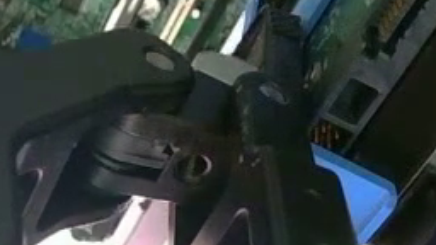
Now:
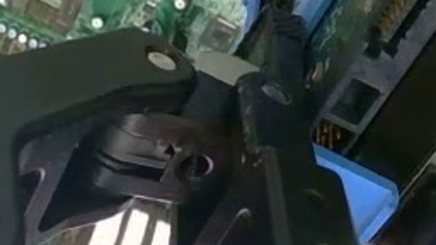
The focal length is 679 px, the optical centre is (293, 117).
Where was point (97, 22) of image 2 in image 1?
out of view
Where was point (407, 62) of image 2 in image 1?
moved
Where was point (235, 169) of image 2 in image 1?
on the gripper
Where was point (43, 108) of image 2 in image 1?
on the gripper
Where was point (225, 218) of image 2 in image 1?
on the gripper
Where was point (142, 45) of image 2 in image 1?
on the gripper
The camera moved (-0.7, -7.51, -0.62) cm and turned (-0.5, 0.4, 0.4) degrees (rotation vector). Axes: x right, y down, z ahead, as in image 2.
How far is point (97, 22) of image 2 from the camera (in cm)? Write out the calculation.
Match in image 1: out of view, so can't triangulate
Depth by eye ≈ 44.2 cm
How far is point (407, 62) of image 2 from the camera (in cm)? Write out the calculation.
Match in image 1: it moved, so can't triangulate
Depth by eye ≈ 11.6 cm
